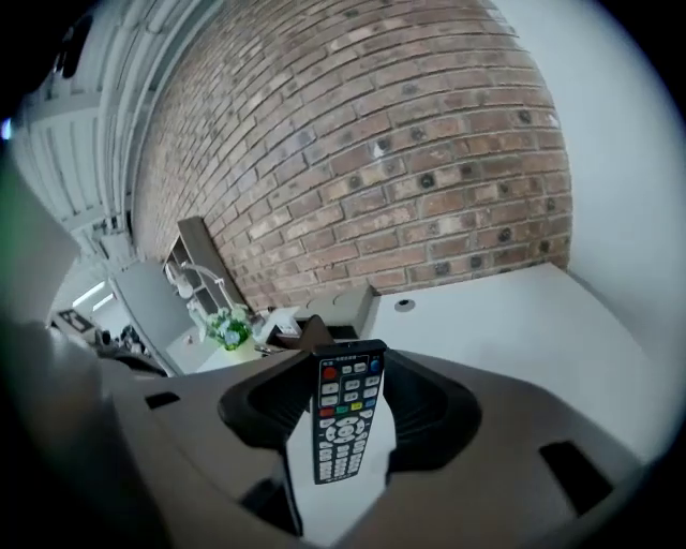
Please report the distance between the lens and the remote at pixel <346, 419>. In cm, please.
9.6
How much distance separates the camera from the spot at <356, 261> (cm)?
49.9
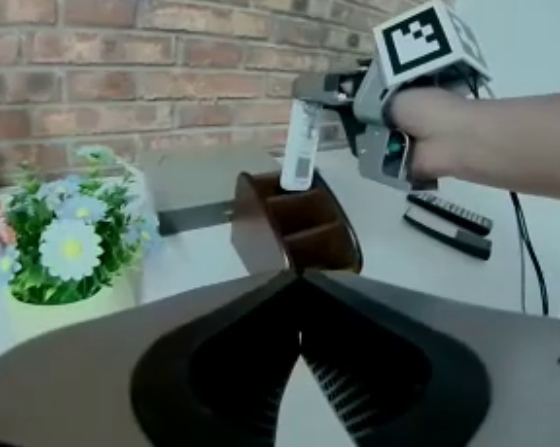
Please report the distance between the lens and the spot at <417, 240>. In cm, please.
50.7
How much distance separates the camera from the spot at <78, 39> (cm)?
33.1
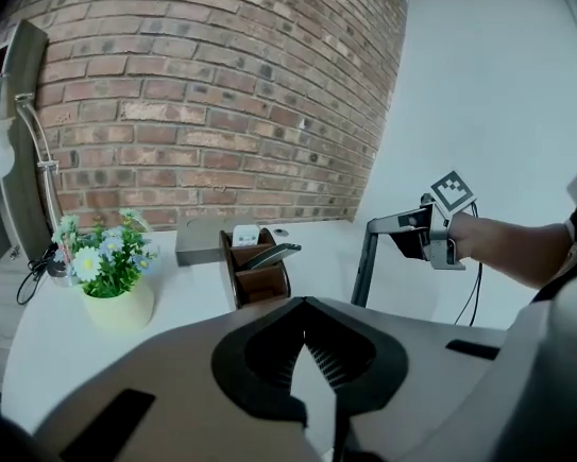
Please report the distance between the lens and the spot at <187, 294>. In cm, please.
29.7
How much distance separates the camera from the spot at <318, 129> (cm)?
54.2
